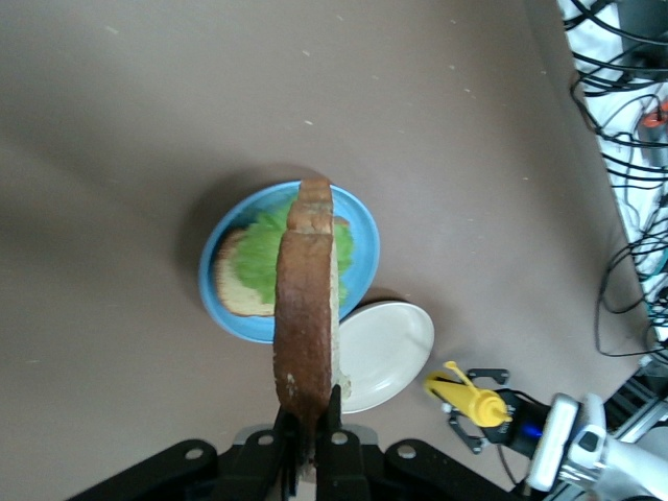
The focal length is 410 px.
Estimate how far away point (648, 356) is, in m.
1.051
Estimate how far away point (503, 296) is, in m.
0.679
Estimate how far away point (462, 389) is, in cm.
57.5
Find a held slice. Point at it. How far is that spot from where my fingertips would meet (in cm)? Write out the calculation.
Where the fingertips would meet: at (312, 408), depth ≈ 16.4 cm
Held slice: at (304, 324), depth ≈ 12.7 cm
Forward = object depth − fingertip depth = 12.7 − 16.4 = -3.7 cm
Right of the fingertips ≈ 0.0 cm
Down from the fingertips ≈ -4.1 cm
Total distance = √(forward² + right² + down²) = √((-3.7)² + 0.0² + (-4.1)²) = 5.5 cm
